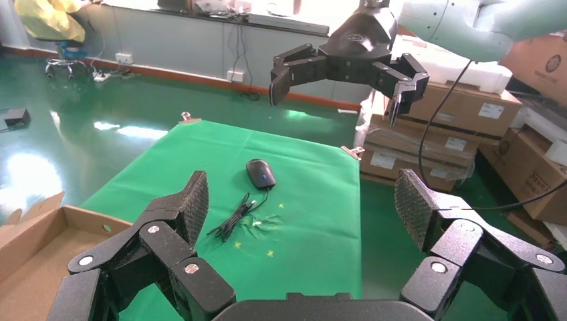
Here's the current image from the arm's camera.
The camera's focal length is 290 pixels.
<question>The mouse @ (x=261, y=173) is how far from the camera in inches? Return JSON.</question>
<answer>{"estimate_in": 27.4}</answer>
<question>Which of the two, the spot at pixel (x=495, y=238) or the spot at pixel (x=192, y=169), is further from the camera? Return JSON.</question>
<answer>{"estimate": "spot at pixel (x=192, y=169)"}</answer>
<question>Work out how far the spot at pixel (x=205, y=282) is from the camera's viewpoint. Use inches. Return JSON.</question>
<answer>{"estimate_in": 3.2}</answer>
<question>Estimate the real-world distance between the spot at pixel (x=438, y=283) and the spot at pixel (x=374, y=125). Use inches. Return JSON.</question>
<answer>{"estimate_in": 67.2}</answer>
<question>Depth estimate for the spot at pixel (x=438, y=283), please. Use inches. Return JSON.</question>
<answer>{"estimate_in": 3.1}</answer>
<question>The spot at pixel (x=374, y=125) or the spot at pixel (x=220, y=107): which one is farther away from the camera? Return JSON.</question>
<answer>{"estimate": "spot at pixel (x=220, y=107)"}</answer>
<question>Taking depth into account, what's the distance between the spot at pixel (x=192, y=169) and the mouse @ (x=261, y=173) in inches? Return JSON.</question>
<answer>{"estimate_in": 7.0}</answer>
<question>What's the camera's distance to the spot at pixel (x=125, y=19) in inches? Return JSON.</question>
<answer>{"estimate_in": 111.6}</answer>
